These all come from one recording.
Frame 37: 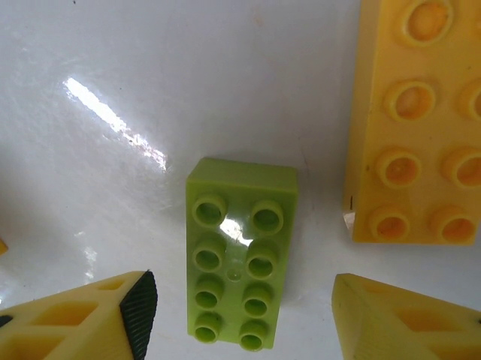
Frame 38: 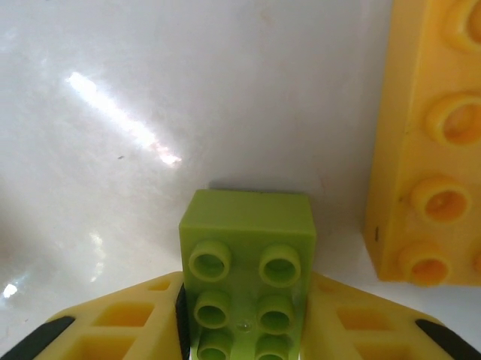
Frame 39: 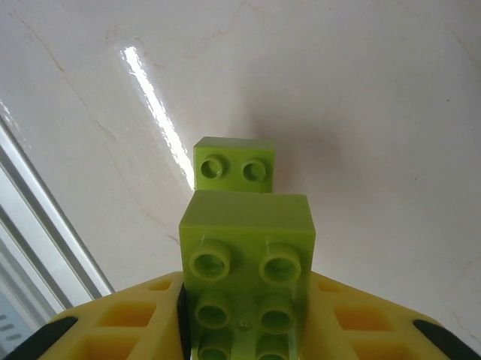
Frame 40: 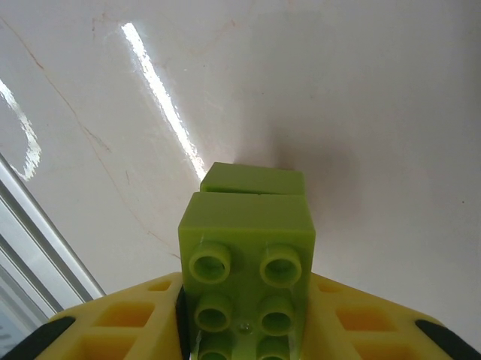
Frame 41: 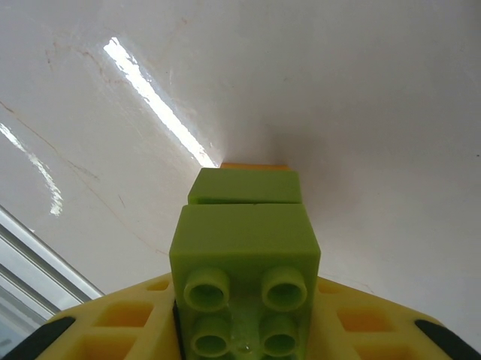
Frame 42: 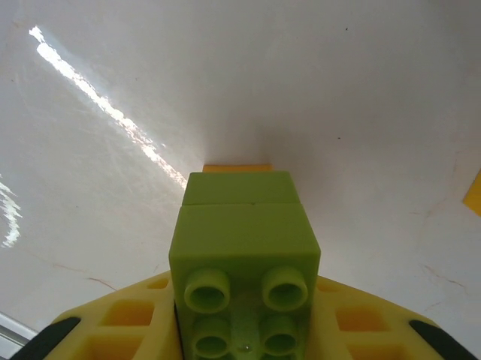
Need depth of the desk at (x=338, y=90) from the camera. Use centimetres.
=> Roughly 12cm
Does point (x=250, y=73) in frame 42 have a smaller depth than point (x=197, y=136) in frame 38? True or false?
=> False
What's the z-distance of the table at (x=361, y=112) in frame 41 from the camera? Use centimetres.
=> Roughly 12cm
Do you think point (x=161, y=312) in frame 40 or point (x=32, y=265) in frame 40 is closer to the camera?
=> Point (x=161, y=312) in frame 40
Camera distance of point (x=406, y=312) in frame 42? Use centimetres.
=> Roughly 7cm
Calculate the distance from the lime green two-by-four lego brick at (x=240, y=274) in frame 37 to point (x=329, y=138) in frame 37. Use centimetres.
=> Roughly 5cm
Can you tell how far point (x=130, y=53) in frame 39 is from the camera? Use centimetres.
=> Roughly 16cm
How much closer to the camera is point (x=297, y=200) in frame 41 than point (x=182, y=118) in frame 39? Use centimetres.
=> 9cm
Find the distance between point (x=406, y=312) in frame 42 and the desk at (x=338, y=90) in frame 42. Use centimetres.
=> Roughly 9cm
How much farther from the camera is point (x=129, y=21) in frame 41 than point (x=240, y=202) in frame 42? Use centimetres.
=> 3cm
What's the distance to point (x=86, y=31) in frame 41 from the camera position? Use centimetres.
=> Roughly 12cm
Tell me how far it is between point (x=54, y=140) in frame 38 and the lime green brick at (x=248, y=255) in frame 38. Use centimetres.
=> Roughly 7cm
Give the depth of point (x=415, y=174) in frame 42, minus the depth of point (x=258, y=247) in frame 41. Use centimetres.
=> 7cm
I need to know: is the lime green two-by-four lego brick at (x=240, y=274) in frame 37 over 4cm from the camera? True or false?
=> True
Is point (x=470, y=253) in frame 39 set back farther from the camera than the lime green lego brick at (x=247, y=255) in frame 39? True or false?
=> True
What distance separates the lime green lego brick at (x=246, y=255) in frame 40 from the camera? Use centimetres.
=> Roughly 7cm
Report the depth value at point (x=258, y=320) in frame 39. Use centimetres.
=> Roughly 8cm
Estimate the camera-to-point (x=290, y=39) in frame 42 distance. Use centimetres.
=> Roughly 11cm
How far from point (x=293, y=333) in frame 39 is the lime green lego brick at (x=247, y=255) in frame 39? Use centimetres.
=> Roughly 3cm
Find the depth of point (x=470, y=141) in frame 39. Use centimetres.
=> Roughly 15cm
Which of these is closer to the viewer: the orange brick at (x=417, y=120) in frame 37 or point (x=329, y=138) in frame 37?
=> The orange brick at (x=417, y=120) in frame 37
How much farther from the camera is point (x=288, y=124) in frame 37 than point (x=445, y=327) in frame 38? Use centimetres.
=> 3cm
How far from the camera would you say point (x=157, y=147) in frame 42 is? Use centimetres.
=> Roughly 13cm
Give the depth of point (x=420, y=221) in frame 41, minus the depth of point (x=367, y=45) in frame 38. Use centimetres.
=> 8cm
